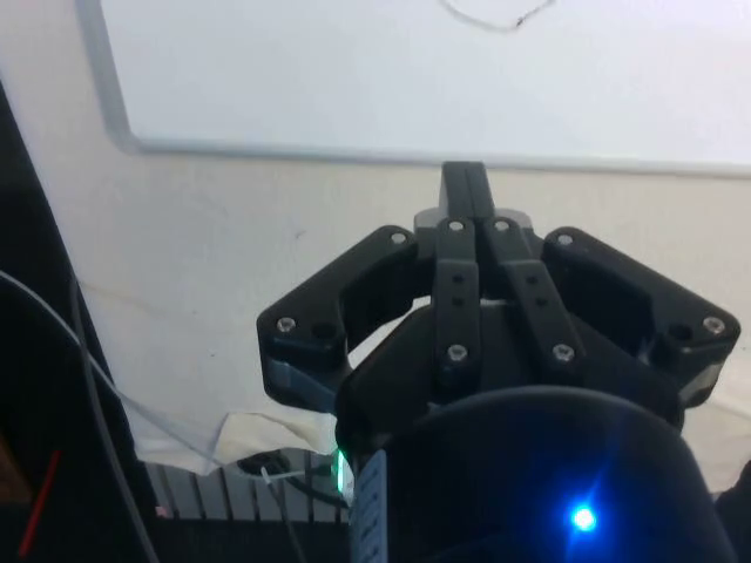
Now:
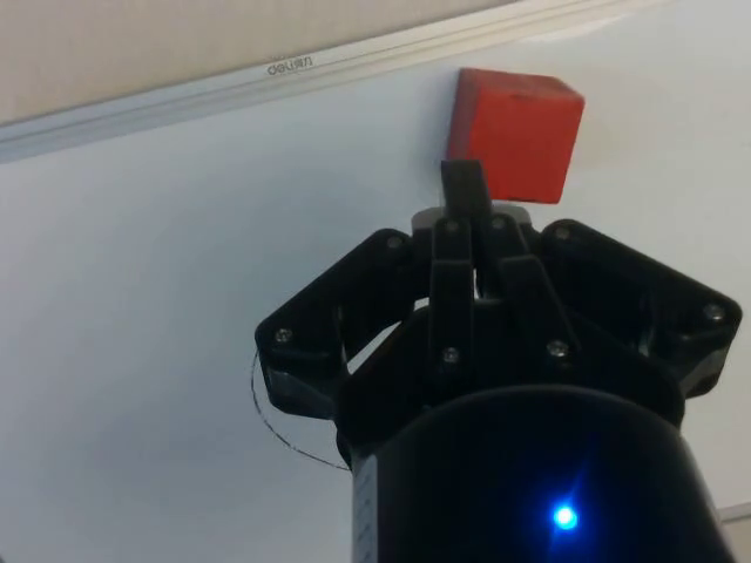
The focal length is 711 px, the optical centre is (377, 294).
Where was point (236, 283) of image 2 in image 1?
out of view
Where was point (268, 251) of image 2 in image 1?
out of view
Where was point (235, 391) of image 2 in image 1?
out of view
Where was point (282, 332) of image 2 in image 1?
moved
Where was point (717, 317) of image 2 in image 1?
moved
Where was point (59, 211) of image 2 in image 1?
out of view
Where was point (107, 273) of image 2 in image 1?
out of view
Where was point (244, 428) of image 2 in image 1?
out of view
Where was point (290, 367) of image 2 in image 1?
moved
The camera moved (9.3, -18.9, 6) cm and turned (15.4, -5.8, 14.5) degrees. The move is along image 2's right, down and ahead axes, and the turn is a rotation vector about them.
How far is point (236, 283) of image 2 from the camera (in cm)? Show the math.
Same point in image 1: out of view, so can't triangulate
Depth by eye ≈ 39.9 cm
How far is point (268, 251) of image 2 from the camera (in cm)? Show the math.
Same point in image 1: out of view, so can't triangulate
Depth by eye ≈ 39.1 cm
